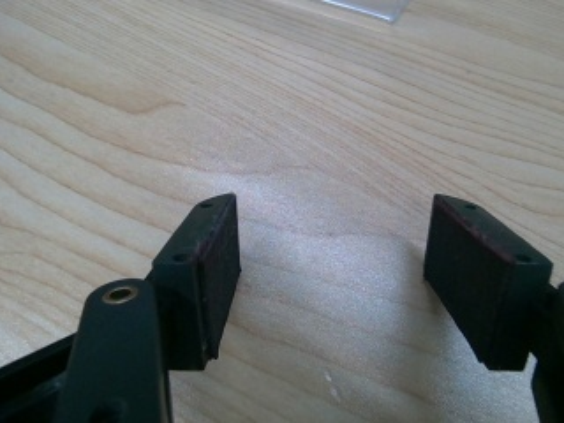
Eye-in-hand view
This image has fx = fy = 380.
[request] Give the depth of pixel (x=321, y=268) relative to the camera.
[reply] 11.1 centimeters
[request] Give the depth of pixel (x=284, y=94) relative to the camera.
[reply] 14.4 centimeters
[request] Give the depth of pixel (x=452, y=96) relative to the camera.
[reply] 14.0 centimeters
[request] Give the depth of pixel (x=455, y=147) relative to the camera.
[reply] 12.9 centimeters
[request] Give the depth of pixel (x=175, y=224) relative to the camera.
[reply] 12.0 centimeters
